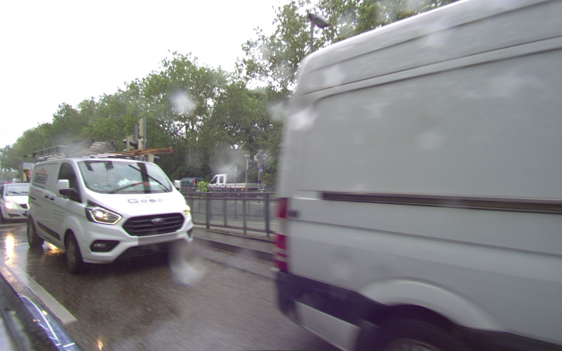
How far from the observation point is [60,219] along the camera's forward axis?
5052 millimetres

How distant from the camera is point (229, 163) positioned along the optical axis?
42.9 meters

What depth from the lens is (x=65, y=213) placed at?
4846mm

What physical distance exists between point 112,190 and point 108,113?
5172cm

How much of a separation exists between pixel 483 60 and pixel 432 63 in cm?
25

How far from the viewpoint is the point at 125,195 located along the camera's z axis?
4.82 meters

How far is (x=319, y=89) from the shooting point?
2.16 metres

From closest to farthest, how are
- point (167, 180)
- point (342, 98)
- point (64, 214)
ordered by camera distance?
point (342, 98) → point (64, 214) → point (167, 180)

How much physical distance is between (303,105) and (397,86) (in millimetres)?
710

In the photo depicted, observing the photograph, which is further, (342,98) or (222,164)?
(222,164)

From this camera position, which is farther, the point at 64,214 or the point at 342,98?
the point at 64,214

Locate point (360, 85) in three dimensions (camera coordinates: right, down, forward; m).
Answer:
(0.58, -0.60, 2.02)

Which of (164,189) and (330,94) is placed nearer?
(330,94)

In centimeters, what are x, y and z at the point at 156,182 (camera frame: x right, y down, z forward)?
(-235, 15, 570)

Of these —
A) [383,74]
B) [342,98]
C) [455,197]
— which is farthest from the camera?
[342,98]

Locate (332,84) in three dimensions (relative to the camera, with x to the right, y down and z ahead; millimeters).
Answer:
(402, -633, 2117)

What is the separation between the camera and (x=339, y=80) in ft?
6.80

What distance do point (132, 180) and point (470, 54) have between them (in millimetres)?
5523

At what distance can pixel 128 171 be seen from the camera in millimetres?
6405

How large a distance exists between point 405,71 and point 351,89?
0.36 metres

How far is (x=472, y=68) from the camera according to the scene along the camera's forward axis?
62.9 inches

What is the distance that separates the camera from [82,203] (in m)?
4.59

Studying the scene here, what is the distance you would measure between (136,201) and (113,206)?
0.37m
